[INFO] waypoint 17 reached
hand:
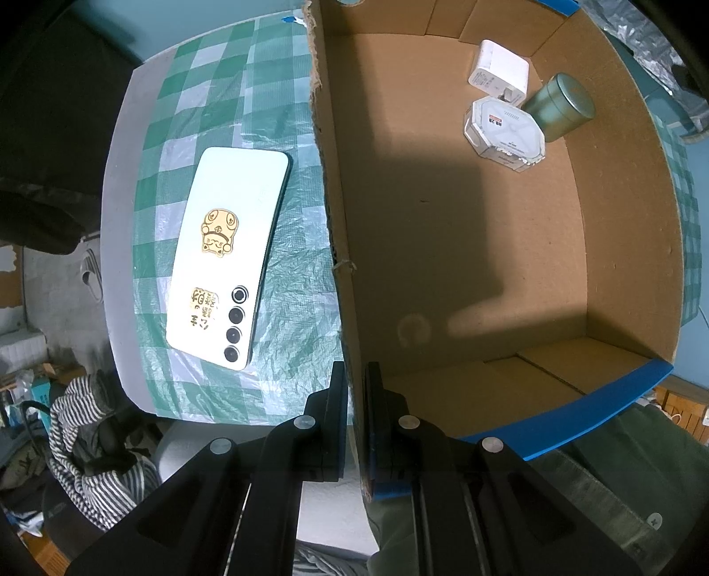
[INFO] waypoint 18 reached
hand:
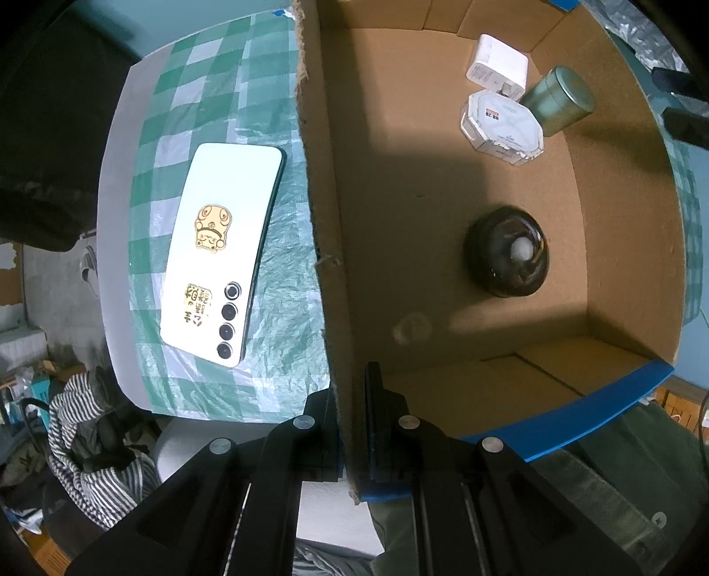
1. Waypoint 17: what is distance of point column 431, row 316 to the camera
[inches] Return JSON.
{"value_in": 7.2}
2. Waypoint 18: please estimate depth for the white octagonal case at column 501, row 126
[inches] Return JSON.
{"value_in": 5.6}
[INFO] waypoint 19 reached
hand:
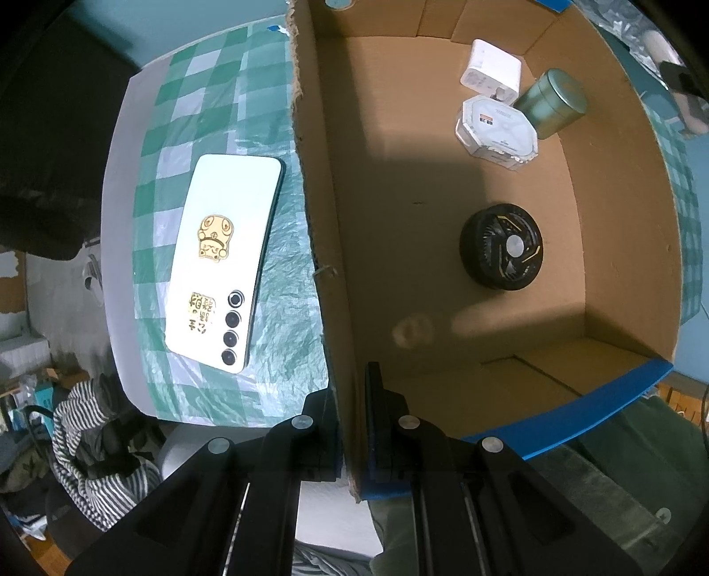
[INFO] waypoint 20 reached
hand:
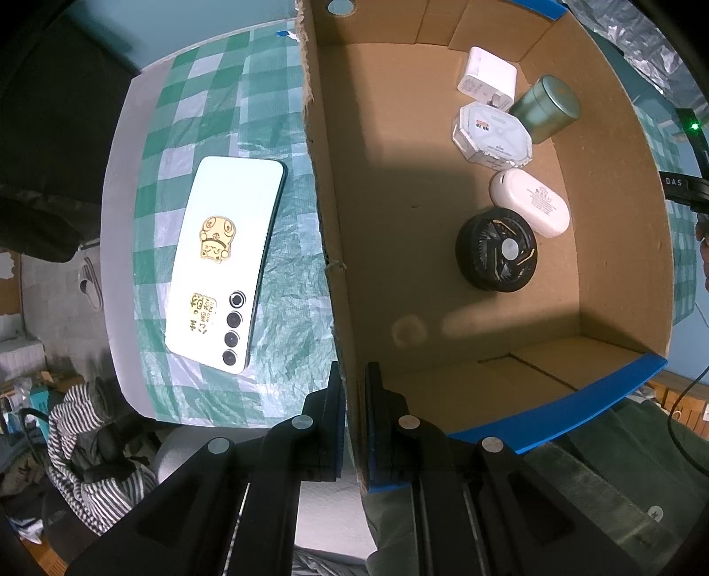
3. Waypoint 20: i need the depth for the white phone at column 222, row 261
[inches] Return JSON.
{"value_in": 7.0}
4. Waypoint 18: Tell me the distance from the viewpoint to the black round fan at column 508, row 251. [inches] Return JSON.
{"value_in": 5.7}
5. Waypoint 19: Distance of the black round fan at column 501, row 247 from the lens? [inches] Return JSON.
{"value_in": 5.9}
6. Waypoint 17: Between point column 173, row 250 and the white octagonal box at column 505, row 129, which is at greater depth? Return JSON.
{"value": "point column 173, row 250"}
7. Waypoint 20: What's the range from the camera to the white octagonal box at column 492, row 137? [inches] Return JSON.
{"value_in": 6.2}
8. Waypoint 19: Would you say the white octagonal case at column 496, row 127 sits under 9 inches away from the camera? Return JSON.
{"value": true}
